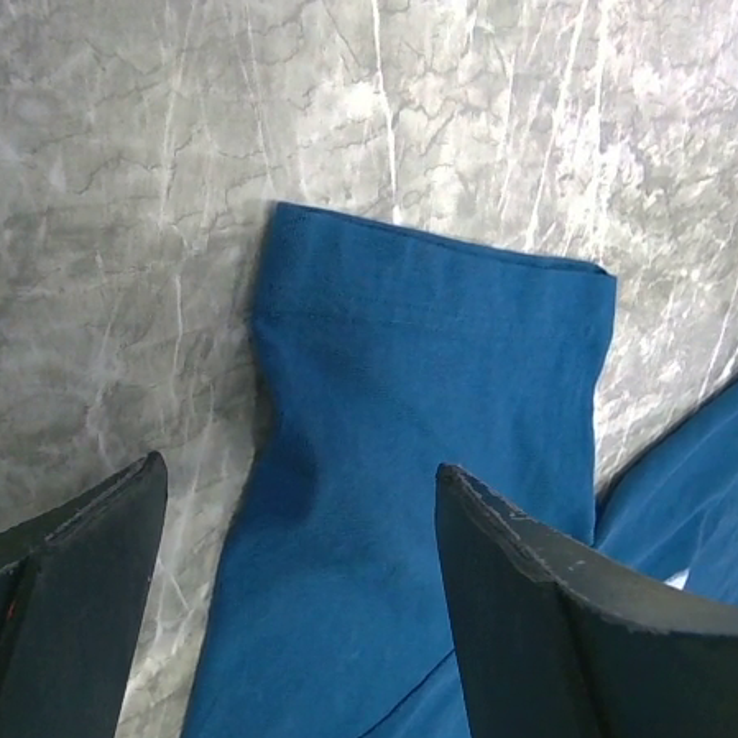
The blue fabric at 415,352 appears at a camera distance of 0.19 m.
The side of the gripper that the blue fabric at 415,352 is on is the right.
